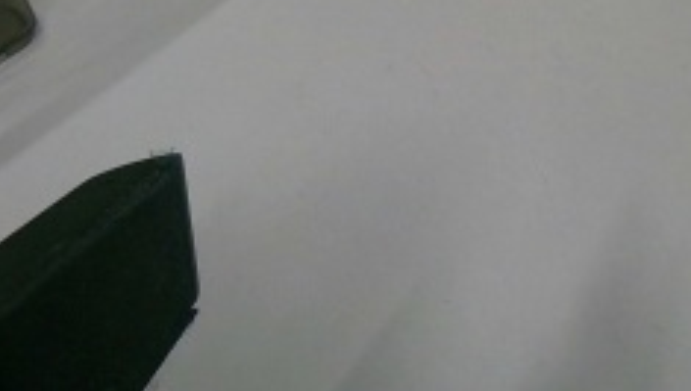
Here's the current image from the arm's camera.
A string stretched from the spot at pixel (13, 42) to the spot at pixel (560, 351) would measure 17 cm.
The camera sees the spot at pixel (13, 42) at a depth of 19 cm.
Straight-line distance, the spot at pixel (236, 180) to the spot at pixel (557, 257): 8 cm.
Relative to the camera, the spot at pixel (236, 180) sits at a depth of 17 cm.
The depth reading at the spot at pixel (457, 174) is 16 cm.
